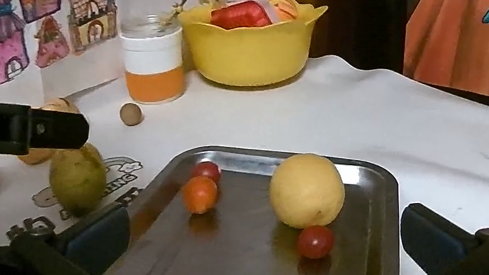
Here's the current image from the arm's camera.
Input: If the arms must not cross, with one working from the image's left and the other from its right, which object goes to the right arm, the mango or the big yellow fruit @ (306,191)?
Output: the big yellow fruit
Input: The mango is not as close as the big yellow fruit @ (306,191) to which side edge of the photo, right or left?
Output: right
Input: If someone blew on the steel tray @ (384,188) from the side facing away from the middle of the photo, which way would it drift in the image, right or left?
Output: left
